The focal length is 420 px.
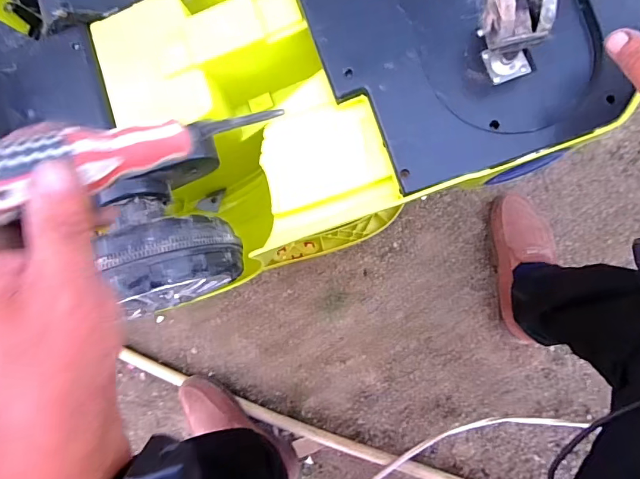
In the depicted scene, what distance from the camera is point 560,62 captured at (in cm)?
36.8

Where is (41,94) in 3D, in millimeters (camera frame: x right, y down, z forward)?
(-284, -149, 433)

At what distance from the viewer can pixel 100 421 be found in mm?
219

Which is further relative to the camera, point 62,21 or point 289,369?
point 289,369

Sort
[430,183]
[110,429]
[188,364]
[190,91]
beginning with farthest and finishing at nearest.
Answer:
[188,364]
[190,91]
[430,183]
[110,429]

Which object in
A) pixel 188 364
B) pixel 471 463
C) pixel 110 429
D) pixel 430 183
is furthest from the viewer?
pixel 188 364

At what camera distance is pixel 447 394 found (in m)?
0.743

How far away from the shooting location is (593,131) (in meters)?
0.341

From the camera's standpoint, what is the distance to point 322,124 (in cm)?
39.4

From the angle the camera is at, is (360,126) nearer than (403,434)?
Yes

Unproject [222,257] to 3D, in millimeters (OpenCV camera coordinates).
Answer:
(-90, 17, 390)

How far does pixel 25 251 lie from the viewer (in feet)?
0.629

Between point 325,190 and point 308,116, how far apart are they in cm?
7.2

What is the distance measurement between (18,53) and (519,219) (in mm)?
722

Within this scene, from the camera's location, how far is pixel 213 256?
15.06 inches

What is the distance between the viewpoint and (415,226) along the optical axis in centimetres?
78.3

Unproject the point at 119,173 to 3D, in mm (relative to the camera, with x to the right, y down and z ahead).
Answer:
(-107, -35, 225)

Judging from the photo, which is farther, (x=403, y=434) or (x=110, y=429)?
(x=403, y=434)

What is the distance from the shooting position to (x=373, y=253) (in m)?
0.790

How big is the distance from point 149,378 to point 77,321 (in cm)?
73.0

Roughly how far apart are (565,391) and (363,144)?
1.982 feet

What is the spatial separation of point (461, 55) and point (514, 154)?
0.336ft

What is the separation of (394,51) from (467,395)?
0.608m
